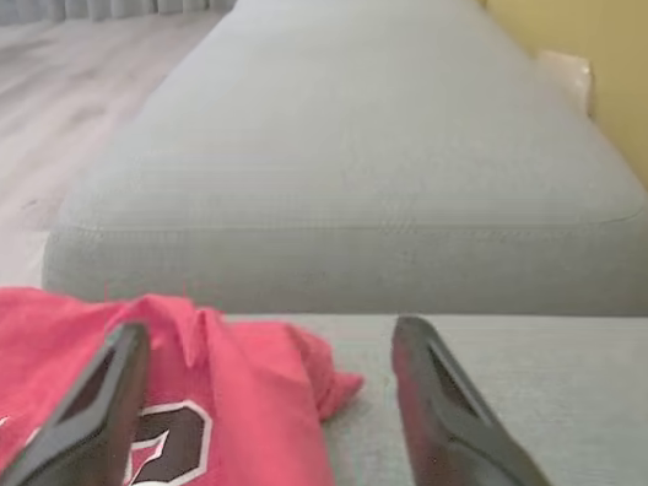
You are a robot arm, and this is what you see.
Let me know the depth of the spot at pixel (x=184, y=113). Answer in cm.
approximately 67.9 cm
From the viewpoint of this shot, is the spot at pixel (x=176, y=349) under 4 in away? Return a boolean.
false
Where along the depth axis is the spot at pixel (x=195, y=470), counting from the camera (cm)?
approximately 19.9 cm
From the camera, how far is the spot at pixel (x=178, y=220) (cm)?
approximately 51.6 cm
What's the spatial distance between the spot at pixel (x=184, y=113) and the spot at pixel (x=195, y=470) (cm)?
approximately 54.2 cm
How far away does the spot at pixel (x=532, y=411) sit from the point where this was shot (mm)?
approximately 260 mm
